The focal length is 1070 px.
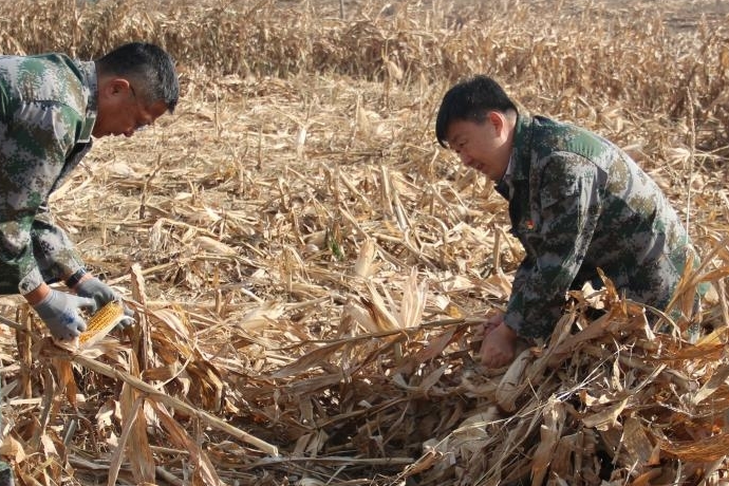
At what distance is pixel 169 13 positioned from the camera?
459 inches

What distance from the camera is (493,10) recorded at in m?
12.2

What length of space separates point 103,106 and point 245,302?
1.95 m

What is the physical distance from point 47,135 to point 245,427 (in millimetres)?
1433

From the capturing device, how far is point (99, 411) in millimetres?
3655

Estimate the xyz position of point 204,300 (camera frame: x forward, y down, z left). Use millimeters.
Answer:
(4815, 259, 716)

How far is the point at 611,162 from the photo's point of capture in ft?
10.6

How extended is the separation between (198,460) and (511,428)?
942mm

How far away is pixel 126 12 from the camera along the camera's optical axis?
11315 mm

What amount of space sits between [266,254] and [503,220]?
4.83ft

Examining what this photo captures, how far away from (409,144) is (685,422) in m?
4.73

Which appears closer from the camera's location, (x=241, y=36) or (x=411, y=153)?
(x=411, y=153)

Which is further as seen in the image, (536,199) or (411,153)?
(411,153)

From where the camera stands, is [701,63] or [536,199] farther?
[701,63]

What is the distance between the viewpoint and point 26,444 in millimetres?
3381

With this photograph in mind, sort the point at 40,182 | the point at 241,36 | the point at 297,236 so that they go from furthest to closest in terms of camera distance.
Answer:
the point at 241,36
the point at 297,236
the point at 40,182

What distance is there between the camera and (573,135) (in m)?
3.19

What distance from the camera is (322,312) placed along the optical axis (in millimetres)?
4697

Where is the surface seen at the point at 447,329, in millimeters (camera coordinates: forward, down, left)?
(3796, 306, -295)

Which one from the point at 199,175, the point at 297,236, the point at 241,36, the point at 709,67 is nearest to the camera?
the point at 297,236

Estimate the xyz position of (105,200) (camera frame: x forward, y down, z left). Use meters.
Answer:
(6.66, -0.26, 1.59)

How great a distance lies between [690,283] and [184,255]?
3091mm

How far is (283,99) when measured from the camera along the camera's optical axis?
969 centimetres
